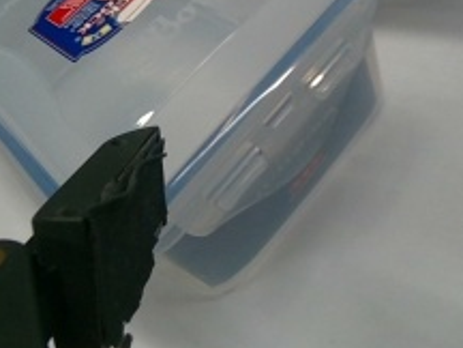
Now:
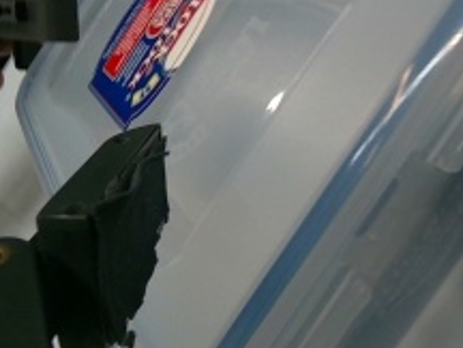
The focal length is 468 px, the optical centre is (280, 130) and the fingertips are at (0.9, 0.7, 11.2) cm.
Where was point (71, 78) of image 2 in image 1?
[3, 23]
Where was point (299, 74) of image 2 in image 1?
[220, 45]
